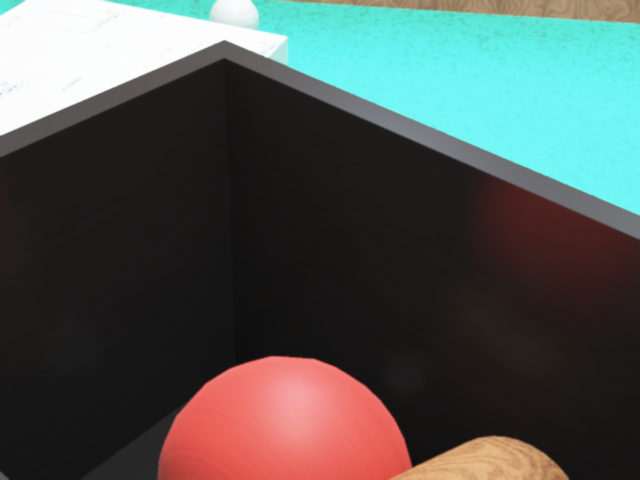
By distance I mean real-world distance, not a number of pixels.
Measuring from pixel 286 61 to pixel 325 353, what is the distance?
0.992 ft

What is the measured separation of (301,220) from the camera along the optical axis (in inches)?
15.13

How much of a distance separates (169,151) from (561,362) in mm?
167

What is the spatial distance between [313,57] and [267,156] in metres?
0.394

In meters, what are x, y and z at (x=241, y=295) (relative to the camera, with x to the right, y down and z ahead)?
(-0.036, 0.026, 0.439)

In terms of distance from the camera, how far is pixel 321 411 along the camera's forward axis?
269 mm

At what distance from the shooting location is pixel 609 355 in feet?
1.012

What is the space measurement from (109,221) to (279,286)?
88mm

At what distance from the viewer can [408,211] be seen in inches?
13.42

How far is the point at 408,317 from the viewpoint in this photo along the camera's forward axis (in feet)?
1.204

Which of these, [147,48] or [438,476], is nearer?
[438,476]

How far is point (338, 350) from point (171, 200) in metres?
0.096

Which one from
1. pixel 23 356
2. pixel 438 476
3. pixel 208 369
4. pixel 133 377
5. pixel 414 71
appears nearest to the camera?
pixel 438 476

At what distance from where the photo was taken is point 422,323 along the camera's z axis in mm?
363

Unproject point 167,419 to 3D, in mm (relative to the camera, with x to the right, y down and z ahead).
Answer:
(-71, 84, 441)

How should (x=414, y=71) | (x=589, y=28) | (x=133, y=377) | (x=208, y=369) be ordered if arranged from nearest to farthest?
1. (x=133, y=377)
2. (x=208, y=369)
3. (x=414, y=71)
4. (x=589, y=28)

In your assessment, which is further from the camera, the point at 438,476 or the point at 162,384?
the point at 162,384

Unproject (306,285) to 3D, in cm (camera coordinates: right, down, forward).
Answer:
(-0.6, 1.9, 40.2)

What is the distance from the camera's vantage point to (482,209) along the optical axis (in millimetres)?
317

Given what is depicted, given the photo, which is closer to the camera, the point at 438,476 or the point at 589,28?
the point at 438,476

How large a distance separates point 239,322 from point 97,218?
116 mm

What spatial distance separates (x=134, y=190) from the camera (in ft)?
1.192

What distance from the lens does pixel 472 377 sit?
0.358m
